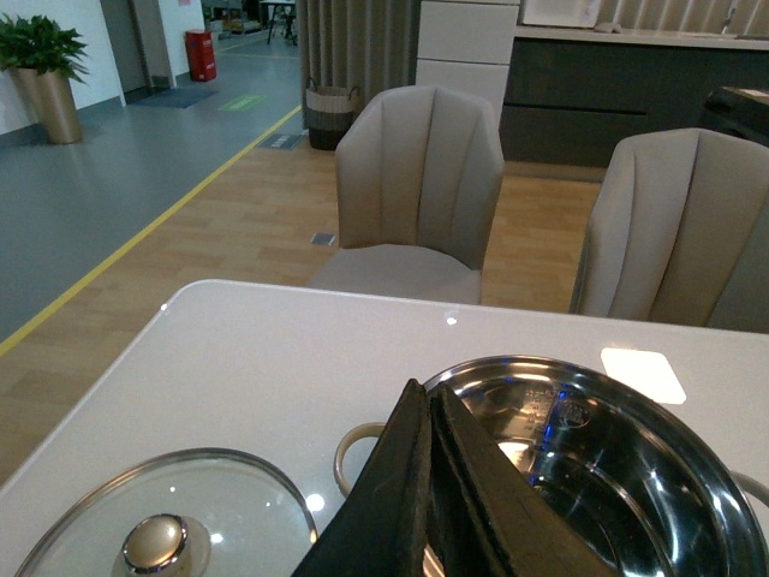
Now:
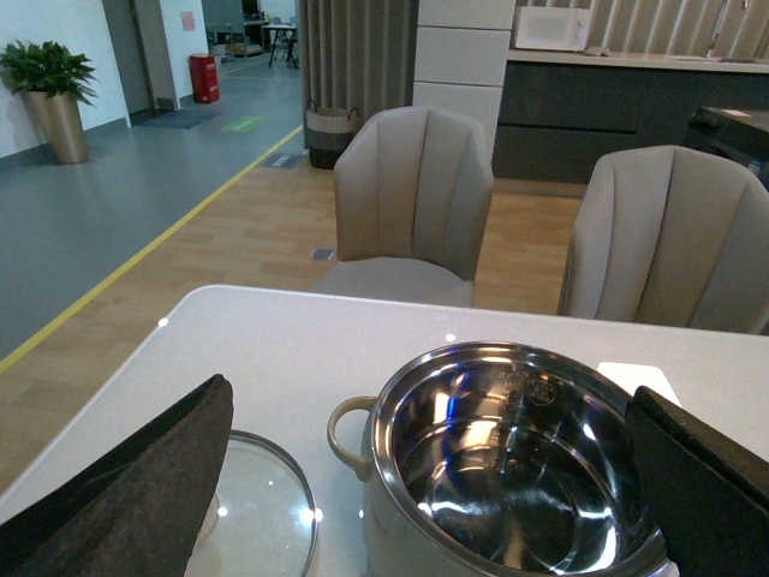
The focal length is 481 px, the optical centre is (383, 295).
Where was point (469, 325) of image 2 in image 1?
[482, 324]
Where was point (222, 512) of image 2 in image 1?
[215, 545]
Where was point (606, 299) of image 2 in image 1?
[622, 290]
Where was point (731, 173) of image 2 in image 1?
[759, 157]
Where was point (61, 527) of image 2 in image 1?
on the gripper
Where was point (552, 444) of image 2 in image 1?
[591, 474]
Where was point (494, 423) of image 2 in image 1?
[525, 446]
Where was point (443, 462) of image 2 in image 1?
hidden
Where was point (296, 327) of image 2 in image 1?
[296, 326]
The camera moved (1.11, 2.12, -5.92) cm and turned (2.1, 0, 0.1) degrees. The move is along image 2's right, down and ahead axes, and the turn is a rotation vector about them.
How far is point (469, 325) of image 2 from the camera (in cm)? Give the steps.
Match in image 1: (482, 324)
Lens distortion: small
Without the rotation = (482, 324) rotated by (-2.1, 0, -0.1) degrees = (482, 342)
Shift in y = 342 - 325 = 17 px
Pixels from centre = 342 - 295 = 47 px
Depth = (focal length * move down - pixels from centre * move ahead) / shift = (481 * 2.12 - 47 * (-5.92)) / 17 = (1019.72 - (-278.24)) / 17 = 1297.96 / 17 = 76.4 cm
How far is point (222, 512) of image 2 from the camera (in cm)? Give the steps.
Match in image 1: (215, 545)
Lens distortion: small
Without the rotation = (215, 545) rotated by (-2.1, 0, -0.1) degrees = (212, 568)
Shift in y = 568 - 512 = 56 px
Pixels from centre = 568 - 295 = 273 px
Depth = (focal length * move down - pixels from centre * move ahead) / shift = (481 * 2.12 - 273 * (-5.92)) / 56 = (1019.72 - (-1616.16)) / 56 = 2635.88 / 56 = 47.1 cm
